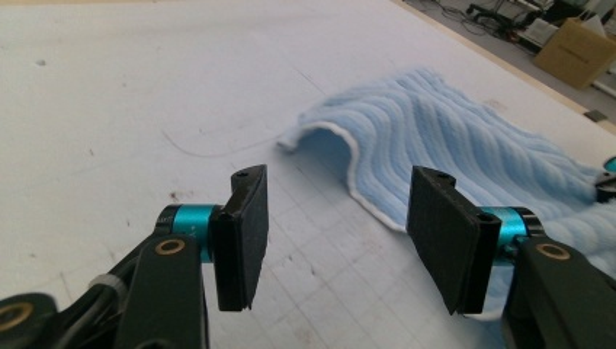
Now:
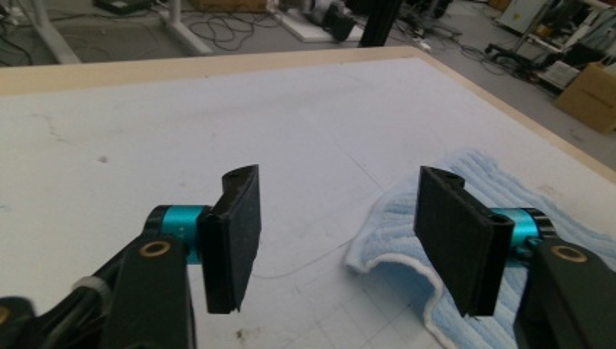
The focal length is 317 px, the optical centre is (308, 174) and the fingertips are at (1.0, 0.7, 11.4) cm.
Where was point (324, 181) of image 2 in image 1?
[269, 87]
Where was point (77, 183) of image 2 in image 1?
[15, 80]
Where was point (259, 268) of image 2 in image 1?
[198, 150]
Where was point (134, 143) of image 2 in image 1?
[75, 51]
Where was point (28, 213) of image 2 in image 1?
out of view
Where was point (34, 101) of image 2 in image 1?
out of view
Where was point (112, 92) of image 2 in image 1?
[52, 9]
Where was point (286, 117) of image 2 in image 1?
[236, 37]
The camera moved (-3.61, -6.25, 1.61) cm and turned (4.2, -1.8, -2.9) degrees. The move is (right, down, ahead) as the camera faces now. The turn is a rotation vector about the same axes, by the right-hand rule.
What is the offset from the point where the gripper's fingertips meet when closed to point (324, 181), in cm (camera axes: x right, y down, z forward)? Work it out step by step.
Same point in image 1: (269, 87)
Lens distortion: small
Without the rotation = (269, 87) rotated by (-4.2, 1.8, 2.9) degrees = (283, 110)
Disparity in y = 110 - 181 = -71 px
Pixels from centre = 110 - 174 = -64 px
Depth = (focal length * move down - pixels from centre * move ahead) / disparity = (317 * (-6.25) - (-64) * 1.61) / (-71) = (-1981.25 - (-103.04)) / (-71) = -1878.21 / (-71) = 26.5 cm
Right of the camera = (x - centre x) * depth / focal length = (324 - 308) * 26.5 / 317 = 1.3 cm
Down from the camera = (y - centre y) * depth / focal length = (181 - 174) * 26.5 / 317 = 0.6 cm
From the fingertips = (right, down, depth) - fingertips = (1.3, 0.6, 26.5) - (1.0, 0.7, 11.4) = (0.3, -0.1, 15.1) cm
Would the fingertips close on that exact spot? no
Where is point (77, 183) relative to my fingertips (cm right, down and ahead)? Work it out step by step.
Same point in image 1: (15, 80)
Lens distortion: small
Without the rotation = (15, 80) rotated by (-4.2, 1.8, 2.9) degrees = (43, 93)
Disparity in y = 93 - 183 = -90 px
Pixels from centre = 93 - 174 = -81 px
Depth = (focal length * move down - pixels from centre * move ahead) / disparity = (317 * (-6.25) - (-81) * 1.61) / (-90) = (-1981.25 - (-130.41)) / (-90) = -1850.84 / (-90) = 20.6 cm
Right of the camera ≈ -15.2 cm
Down from the camera ≈ 0.6 cm
From the fingertips = (right, down, depth) - fingertips = (-15.2, 0.6, 20.6) - (1.0, 0.7, 11.4) = (-16.2, -0.1, 9.2) cm
Would the fingertips close on that exact spot? no
